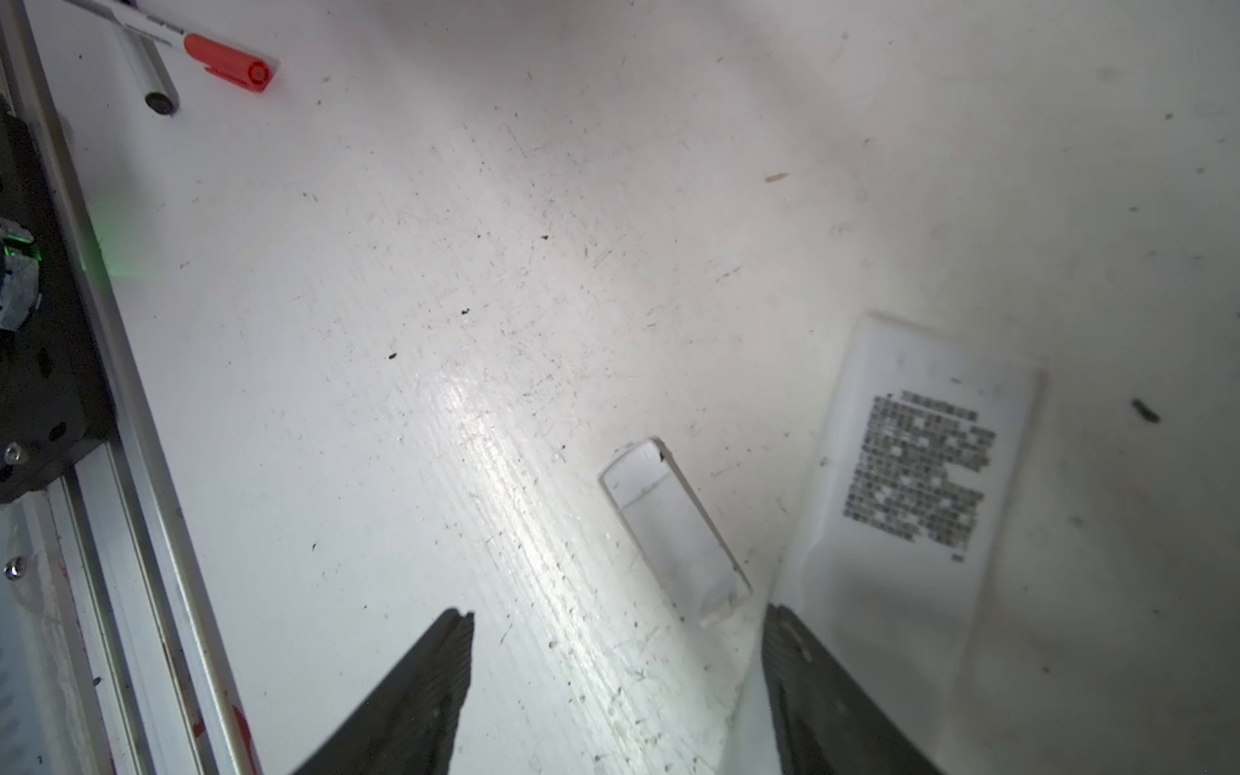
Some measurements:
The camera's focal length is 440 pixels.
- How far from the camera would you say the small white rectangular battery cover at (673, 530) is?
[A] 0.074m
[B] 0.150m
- [B] 0.150m
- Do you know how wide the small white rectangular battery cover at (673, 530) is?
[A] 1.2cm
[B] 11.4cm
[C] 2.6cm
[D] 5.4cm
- [C] 2.6cm
